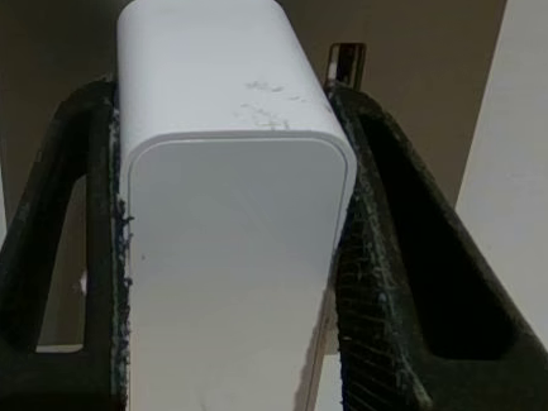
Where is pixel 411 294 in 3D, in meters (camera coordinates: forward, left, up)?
(0.094, -0.015, -0.009)

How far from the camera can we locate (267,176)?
10.5cm

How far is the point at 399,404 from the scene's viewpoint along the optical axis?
0.283 ft

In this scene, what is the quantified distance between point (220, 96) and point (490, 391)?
0.159 ft

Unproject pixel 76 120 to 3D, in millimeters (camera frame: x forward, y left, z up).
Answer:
(115, 28, 12)

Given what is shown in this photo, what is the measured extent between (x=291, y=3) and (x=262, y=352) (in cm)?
5.8

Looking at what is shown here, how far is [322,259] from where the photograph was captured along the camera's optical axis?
114mm

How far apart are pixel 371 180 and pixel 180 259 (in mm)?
27

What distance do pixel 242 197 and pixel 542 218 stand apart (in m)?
0.10

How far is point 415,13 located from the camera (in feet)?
0.47

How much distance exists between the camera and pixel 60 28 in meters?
0.13

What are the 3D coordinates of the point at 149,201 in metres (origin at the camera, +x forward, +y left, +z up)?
(0.104, 0.016, 0.001)

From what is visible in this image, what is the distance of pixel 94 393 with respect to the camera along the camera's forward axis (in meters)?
0.08

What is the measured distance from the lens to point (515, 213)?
18.4 cm

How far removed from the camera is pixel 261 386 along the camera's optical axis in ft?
0.42

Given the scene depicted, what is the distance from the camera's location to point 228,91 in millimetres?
108

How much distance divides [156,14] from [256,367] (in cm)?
5.7

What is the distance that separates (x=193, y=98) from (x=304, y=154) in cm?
1.6
